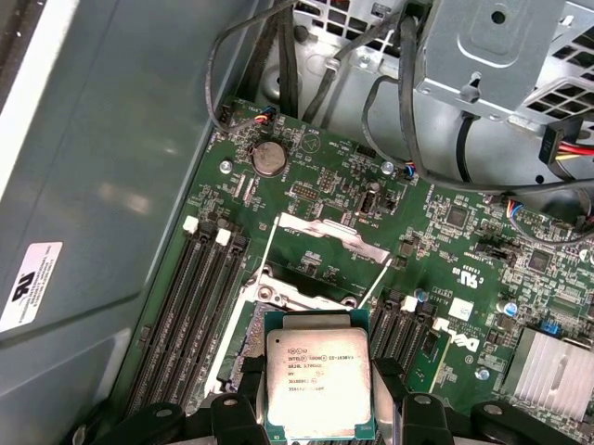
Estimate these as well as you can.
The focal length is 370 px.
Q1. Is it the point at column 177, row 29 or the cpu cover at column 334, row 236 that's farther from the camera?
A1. cpu cover at column 334, row 236

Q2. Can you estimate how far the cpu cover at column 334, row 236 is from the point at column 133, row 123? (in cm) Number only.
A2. 13.1

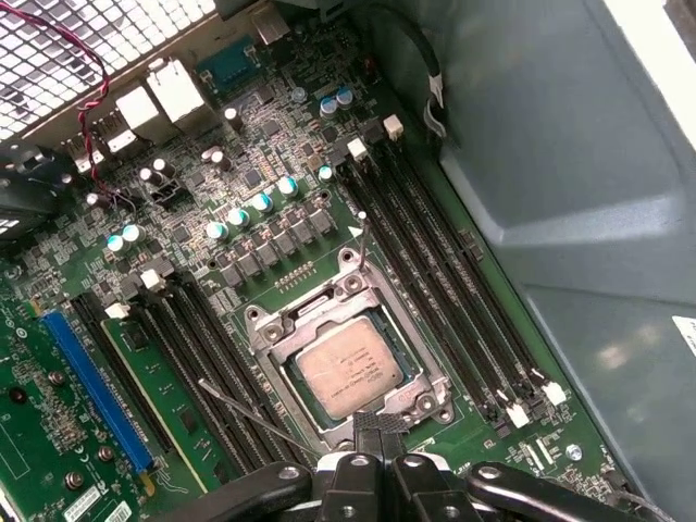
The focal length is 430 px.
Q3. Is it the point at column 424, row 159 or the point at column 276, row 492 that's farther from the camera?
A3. point at column 424, row 159

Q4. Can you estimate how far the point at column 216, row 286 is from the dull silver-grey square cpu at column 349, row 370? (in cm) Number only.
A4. 7.8

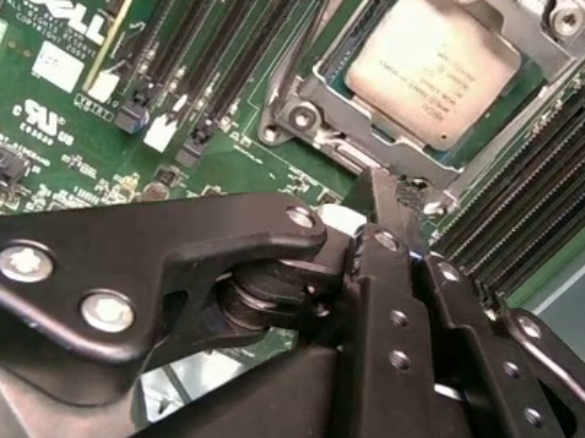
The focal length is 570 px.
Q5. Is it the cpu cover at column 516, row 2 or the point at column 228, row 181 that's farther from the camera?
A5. point at column 228, row 181

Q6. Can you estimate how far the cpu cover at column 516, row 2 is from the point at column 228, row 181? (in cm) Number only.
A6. 10.8

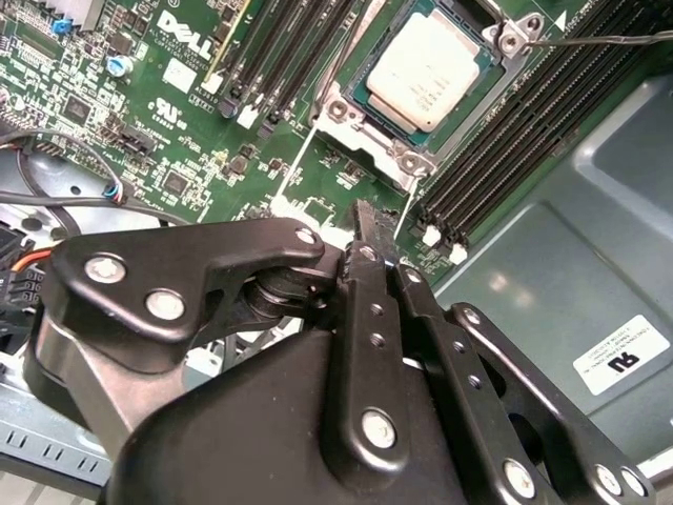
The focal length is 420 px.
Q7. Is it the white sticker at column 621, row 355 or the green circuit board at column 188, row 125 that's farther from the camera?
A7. green circuit board

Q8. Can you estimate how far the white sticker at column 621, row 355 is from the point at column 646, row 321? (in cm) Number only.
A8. 1.4

